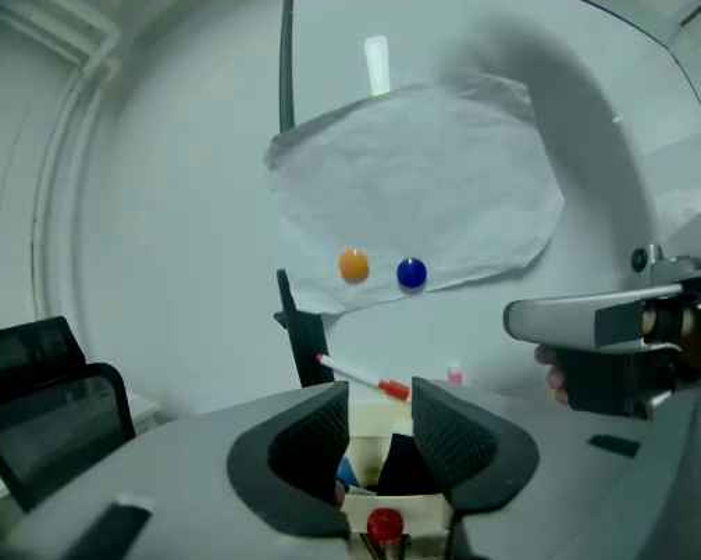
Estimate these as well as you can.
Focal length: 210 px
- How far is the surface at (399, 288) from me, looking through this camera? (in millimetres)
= 209
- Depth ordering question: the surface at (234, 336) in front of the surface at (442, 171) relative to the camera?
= No.
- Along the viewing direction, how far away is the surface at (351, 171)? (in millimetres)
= 200
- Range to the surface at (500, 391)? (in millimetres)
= 188
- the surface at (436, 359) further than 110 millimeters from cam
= Yes.
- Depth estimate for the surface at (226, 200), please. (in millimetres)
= 267
